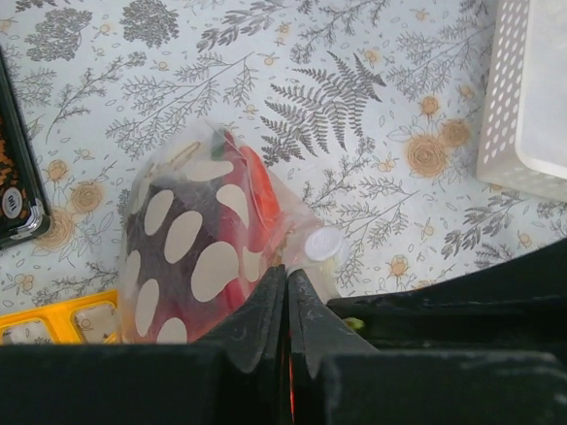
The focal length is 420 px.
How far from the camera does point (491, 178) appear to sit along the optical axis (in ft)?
1.312

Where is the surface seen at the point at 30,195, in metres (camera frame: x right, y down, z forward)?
(-0.213, -0.014, 0.354)

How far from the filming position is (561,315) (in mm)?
91

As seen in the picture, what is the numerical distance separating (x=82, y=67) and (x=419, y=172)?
35.4 cm

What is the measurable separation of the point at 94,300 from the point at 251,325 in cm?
30.9

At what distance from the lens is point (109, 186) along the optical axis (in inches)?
15.58

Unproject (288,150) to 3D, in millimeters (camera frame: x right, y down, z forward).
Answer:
(6, -61, 415)

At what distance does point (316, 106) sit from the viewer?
42.7cm

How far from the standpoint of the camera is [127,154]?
404 millimetres

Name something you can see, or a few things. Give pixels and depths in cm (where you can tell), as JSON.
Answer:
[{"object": "white basket", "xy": [511, 133], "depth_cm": 35.5}, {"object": "clear zip-top bag", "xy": [200, 250]}]

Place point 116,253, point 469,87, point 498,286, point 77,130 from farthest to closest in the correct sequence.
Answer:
point 469,87, point 77,130, point 116,253, point 498,286

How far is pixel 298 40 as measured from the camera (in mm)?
443

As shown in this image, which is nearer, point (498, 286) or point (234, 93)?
point (498, 286)

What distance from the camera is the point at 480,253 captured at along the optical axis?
1.322ft

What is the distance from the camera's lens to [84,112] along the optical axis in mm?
411

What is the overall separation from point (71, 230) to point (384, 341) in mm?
341

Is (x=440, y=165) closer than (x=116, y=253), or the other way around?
(x=116, y=253)

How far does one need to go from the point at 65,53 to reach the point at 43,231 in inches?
7.34
